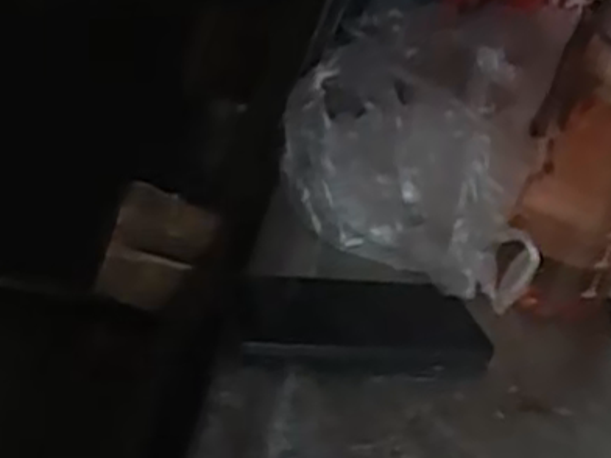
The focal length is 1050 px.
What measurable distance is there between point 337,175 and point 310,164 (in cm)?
2.0

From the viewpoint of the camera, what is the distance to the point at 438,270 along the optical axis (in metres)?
0.689

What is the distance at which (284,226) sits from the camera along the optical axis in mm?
777

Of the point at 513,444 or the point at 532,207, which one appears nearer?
the point at 513,444

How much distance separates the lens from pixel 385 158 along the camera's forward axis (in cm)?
72.9

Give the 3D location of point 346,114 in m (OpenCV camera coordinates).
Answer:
(0.028, -0.079, 0.735)

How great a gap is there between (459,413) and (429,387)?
0.030m

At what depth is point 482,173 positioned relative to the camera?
2.262 feet

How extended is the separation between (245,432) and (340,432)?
0.058 m

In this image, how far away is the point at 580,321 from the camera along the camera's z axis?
2.388ft

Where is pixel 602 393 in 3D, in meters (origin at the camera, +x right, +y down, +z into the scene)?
(0.179, 0.101, 0.658)

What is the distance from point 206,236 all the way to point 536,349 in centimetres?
34.7

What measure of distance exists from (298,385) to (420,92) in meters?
0.278

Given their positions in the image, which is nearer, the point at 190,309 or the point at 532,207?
the point at 532,207

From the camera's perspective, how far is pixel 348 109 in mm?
732

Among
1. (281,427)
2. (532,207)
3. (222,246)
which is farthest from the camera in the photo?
(222,246)

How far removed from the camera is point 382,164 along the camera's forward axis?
28.46 inches

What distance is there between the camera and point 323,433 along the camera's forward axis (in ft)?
1.896

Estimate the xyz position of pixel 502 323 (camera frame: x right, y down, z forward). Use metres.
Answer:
(0.125, 0.061, 0.685)

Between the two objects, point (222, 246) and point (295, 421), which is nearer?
point (295, 421)

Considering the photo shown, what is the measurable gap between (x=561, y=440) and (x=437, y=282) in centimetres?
13.4

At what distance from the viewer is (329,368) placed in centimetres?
62.2

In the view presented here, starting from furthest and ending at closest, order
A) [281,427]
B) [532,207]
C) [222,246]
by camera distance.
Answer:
[222,246], [532,207], [281,427]
